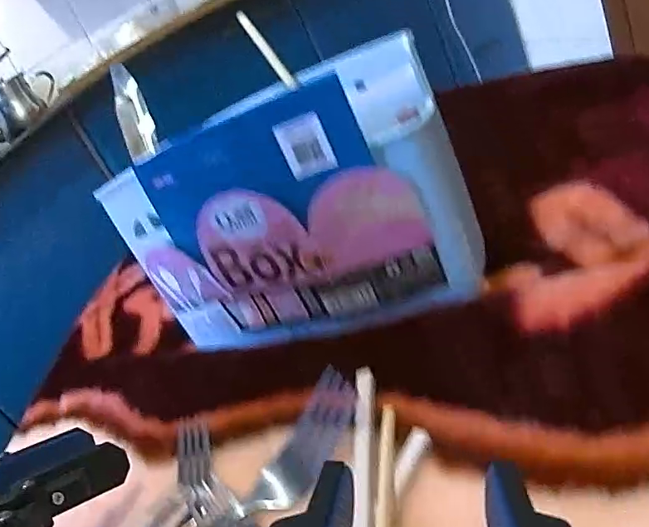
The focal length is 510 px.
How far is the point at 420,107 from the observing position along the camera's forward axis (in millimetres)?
236

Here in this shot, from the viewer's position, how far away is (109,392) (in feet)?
1.078

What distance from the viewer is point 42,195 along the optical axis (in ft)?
2.294

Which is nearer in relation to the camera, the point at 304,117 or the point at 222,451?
the point at 304,117

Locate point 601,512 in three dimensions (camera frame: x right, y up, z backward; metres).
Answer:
(0.084, -0.076, -0.126)

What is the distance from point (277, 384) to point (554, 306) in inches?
5.38

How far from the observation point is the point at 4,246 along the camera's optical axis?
669mm

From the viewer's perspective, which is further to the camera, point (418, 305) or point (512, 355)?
point (418, 305)

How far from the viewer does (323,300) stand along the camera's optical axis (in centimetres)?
25.0

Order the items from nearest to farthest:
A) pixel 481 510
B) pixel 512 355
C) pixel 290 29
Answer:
pixel 481 510, pixel 512 355, pixel 290 29

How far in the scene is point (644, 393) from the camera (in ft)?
0.492

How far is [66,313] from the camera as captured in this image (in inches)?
29.39

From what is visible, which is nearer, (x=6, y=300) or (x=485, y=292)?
(x=485, y=292)

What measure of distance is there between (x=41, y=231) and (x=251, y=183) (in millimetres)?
632

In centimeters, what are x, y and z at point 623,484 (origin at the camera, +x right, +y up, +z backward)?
(9.4, -6.8, -12.9)

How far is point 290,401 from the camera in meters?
0.234

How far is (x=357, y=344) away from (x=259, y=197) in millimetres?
84

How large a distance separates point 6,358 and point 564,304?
2.588 feet

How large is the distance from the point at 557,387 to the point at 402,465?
2.58 inches

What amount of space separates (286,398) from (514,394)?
109 millimetres

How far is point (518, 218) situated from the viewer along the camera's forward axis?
27.2 centimetres

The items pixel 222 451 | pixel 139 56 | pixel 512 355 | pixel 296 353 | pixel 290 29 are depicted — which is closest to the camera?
pixel 512 355

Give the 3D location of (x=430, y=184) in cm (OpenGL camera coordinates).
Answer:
(4.5, 3.5, -21.6)
